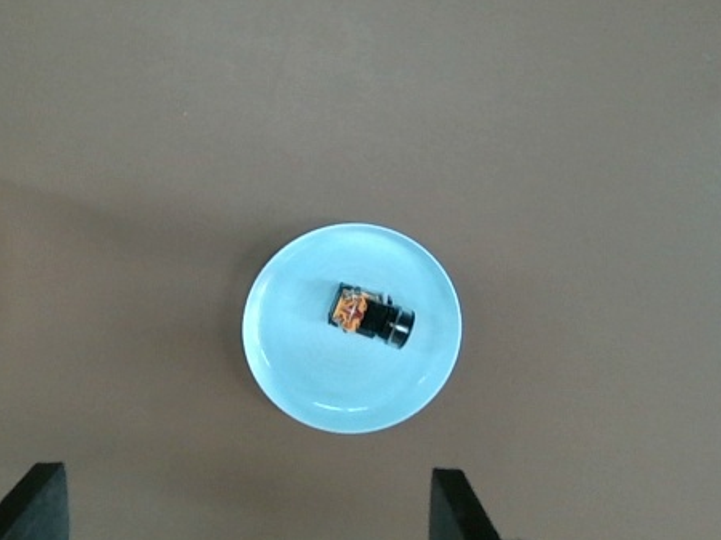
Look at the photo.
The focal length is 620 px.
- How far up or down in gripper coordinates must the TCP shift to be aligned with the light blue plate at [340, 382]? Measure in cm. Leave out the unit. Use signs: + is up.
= -9.2
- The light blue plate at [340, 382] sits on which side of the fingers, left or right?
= right
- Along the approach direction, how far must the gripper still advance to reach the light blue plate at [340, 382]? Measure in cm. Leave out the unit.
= 36.8
